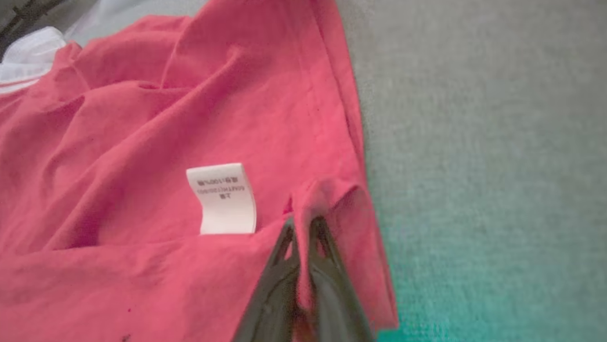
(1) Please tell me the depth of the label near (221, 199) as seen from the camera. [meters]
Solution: 0.123 meters
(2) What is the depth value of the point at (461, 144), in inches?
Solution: 4.7 inches
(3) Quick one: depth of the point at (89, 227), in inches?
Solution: 5.5 inches
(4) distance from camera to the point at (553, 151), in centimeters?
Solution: 10.7 centimeters
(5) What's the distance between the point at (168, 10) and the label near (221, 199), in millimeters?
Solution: 243 millimeters
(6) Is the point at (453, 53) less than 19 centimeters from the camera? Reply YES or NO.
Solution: YES
